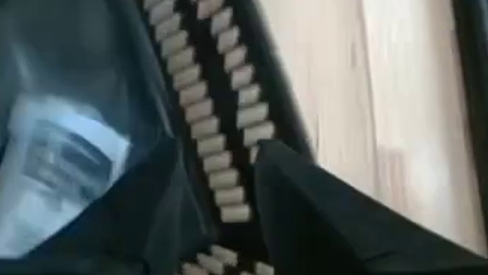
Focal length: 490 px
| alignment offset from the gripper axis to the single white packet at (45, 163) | left: 0.053 m, down: 0.030 m |
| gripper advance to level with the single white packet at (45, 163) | 0.047 m |
